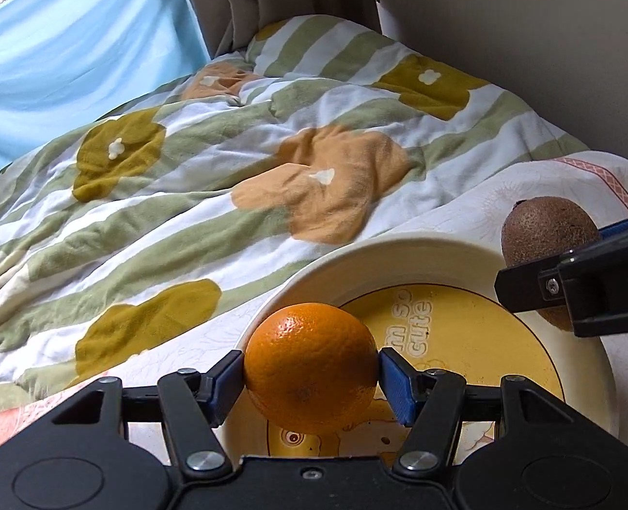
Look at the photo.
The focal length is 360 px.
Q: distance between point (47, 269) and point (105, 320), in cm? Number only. 20.3
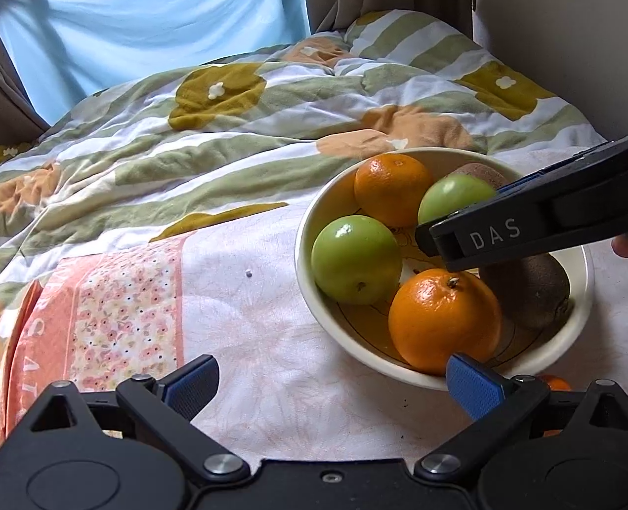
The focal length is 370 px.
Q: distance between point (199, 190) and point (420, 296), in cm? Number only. 55.7
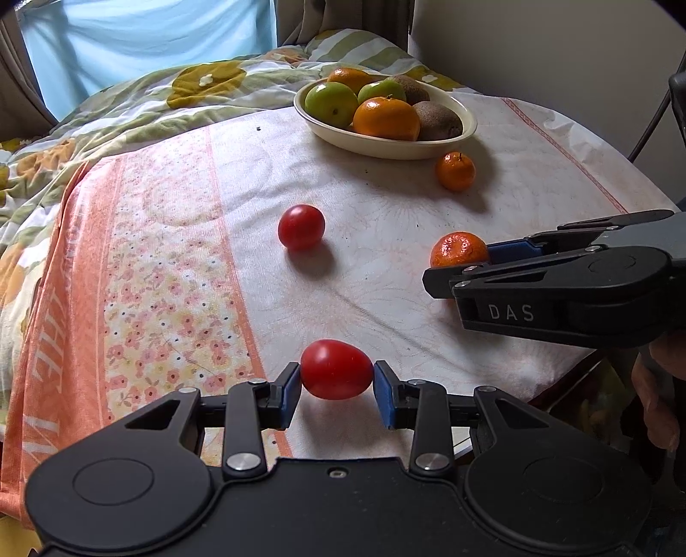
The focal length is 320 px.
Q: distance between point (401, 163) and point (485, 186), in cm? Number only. 8.6
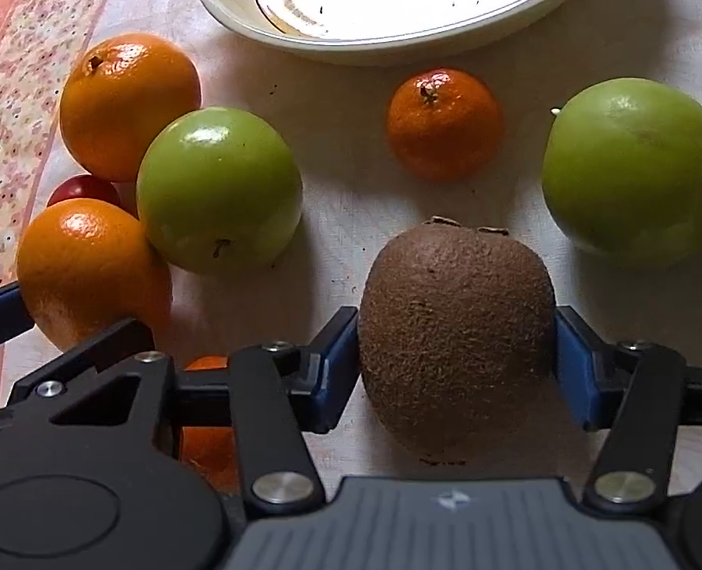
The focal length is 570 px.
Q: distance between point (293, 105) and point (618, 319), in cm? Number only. 14.6
